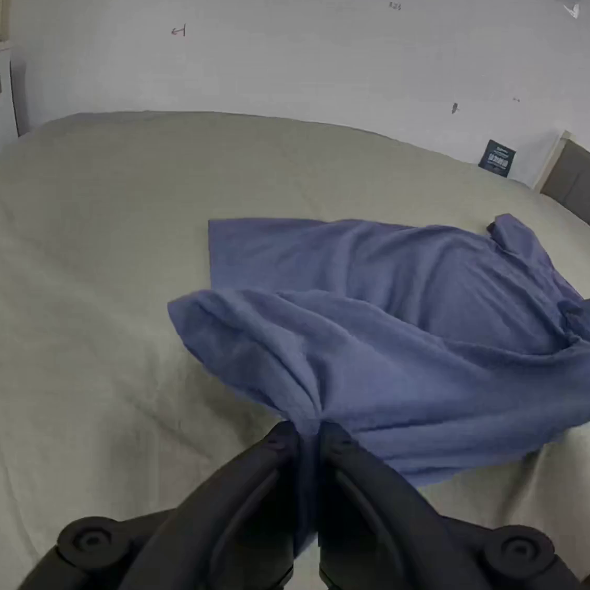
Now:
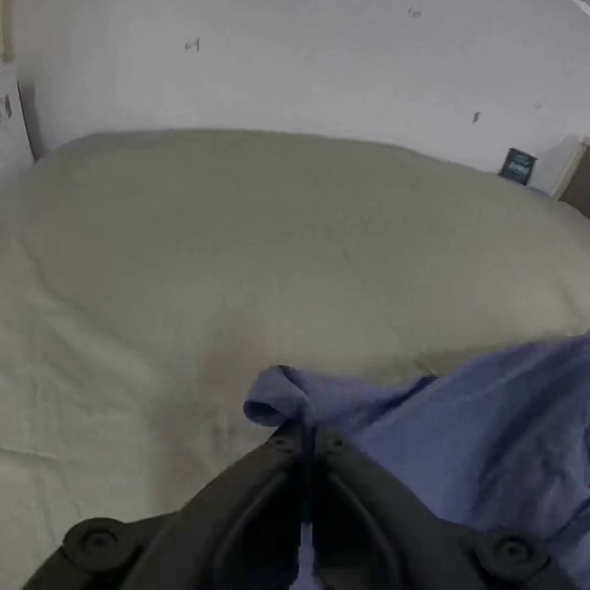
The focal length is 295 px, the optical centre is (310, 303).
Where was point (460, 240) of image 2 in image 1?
[433, 208]
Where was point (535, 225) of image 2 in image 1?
[512, 207]
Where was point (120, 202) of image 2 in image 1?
[95, 164]
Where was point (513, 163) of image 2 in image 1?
[492, 155]
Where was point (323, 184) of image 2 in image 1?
[296, 154]
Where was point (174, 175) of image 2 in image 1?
[149, 144]
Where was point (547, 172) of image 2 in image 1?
[526, 165]
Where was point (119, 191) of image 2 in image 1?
[95, 156]
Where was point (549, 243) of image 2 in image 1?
[527, 224]
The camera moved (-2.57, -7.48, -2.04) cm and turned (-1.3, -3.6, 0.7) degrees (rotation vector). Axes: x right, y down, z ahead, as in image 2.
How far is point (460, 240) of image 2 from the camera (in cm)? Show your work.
Match in image 1: (433, 208)
Lens distortion: too large to triangulate
Depth by eye ≈ 51.5 cm
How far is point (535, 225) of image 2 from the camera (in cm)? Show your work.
Match in image 1: (512, 207)
Lens distortion: too large to triangulate
Depth by eye ≈ 67.8 cm
